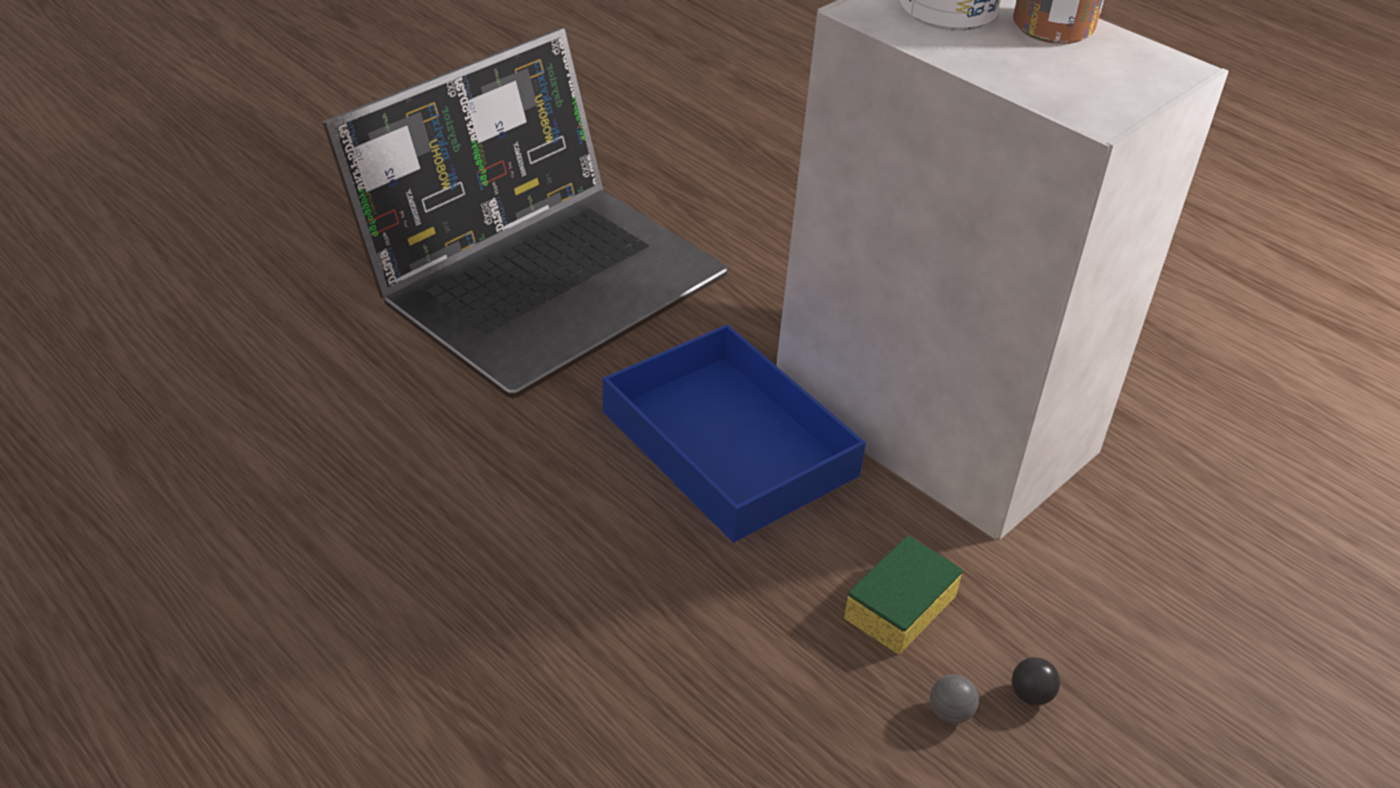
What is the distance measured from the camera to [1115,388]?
4.686 ft

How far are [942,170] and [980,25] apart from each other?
0.135 m

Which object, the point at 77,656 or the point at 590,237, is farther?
the point at 590,237

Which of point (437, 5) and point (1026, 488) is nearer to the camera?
point (1026, 488)

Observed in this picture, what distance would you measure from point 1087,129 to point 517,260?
791mm

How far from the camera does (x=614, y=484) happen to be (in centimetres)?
142.8

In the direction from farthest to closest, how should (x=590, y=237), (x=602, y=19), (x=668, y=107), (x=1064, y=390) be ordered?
(x=602, y=19)
(x=668, y=107)
(x=590, y=237)
(x=1064, y=390)

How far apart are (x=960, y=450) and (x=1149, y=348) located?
1.325ft

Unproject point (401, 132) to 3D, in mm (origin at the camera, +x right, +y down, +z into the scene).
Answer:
(-346, -303, 1595)

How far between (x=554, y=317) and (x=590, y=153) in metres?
0.291

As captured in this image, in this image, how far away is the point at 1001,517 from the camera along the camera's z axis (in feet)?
4.515

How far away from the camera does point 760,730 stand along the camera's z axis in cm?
120.9

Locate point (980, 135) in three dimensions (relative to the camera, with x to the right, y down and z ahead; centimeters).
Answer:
(24.0, -22.1, 117.9)

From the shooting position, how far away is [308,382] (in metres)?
1.522

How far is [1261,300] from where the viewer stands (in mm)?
1731

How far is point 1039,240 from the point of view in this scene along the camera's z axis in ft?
3.887

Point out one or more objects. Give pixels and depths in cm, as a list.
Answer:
- sponge (902, 594): 128.4 cm

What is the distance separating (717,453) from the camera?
1466 millimetres
